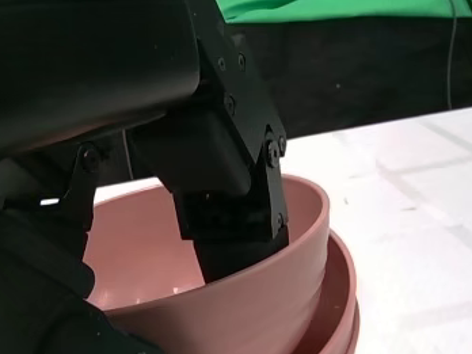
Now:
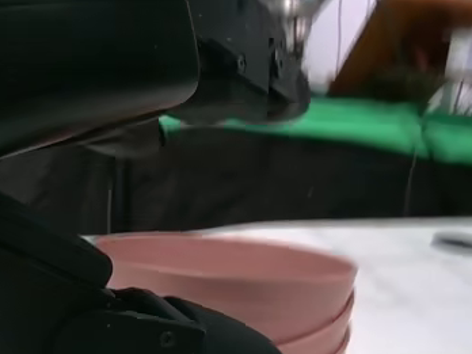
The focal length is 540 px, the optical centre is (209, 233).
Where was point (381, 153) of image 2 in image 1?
[415, 23]
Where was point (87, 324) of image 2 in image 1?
on the gripper
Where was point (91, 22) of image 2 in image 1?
on the gripper
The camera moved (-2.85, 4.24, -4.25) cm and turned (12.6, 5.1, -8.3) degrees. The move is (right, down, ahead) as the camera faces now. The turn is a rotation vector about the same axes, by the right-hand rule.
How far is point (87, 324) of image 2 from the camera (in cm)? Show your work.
In image 1: it moves with the camera, so can't triangulate
Depth by eye ≈ 9.6 cm
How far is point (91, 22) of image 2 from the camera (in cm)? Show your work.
In image 1: it moves with the camera, so can't triangulate
Depth by eye ≈ 6.8 cm
